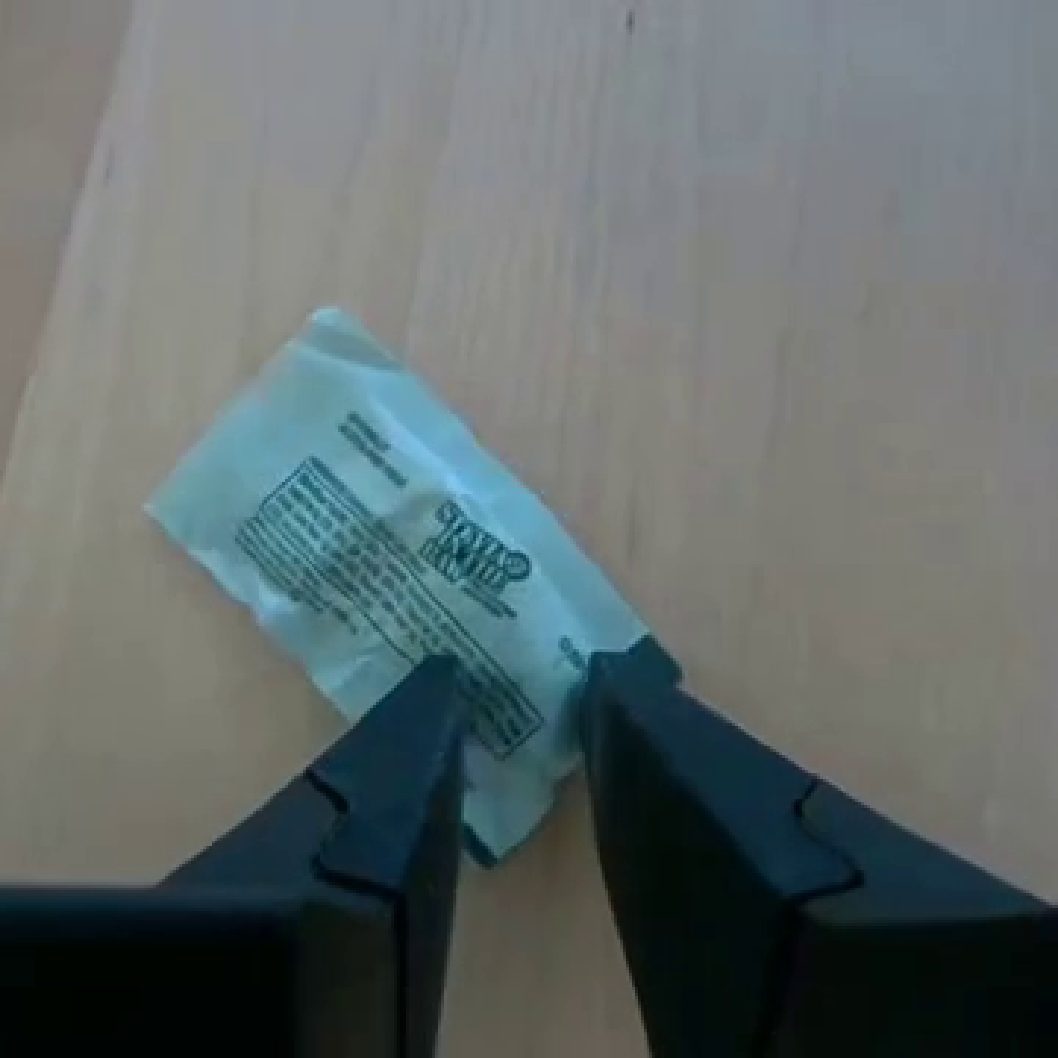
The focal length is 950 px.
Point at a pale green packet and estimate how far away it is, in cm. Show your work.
Position in the image: (374, 559)
Opposite edges: (238, 396), (577, 751)
Apparent size = √((577 - 238)² + (751 - 396)²) = 491 px
True size ≈ 5.4 cm
Distance from the camera = focal length · true size / apparent size = 950 · 5.4 / 491 = 10.4 cm
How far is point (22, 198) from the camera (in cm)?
11.5
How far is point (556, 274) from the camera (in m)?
0.109
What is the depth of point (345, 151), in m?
0.113
